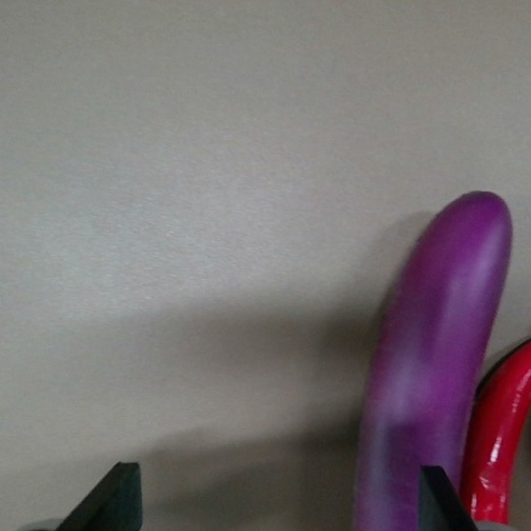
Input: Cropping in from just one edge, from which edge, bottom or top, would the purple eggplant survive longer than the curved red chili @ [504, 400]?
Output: Bottom.
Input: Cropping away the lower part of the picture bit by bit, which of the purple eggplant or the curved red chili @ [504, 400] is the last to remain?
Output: The purple eggplant.
